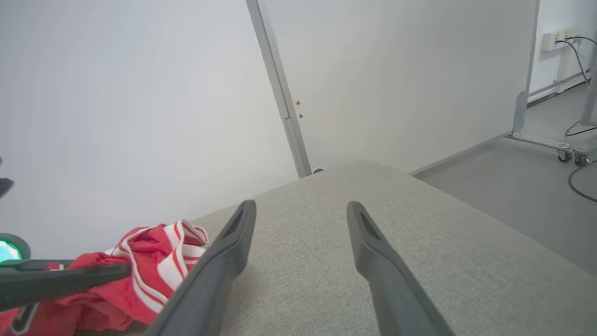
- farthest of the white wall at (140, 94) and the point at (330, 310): white wall at (140, 94)
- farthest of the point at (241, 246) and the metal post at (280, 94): metal post at (280, 94)
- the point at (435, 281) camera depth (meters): 0.22
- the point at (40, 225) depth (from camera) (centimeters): 50
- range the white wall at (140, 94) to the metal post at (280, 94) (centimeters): 31
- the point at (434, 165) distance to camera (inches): 34
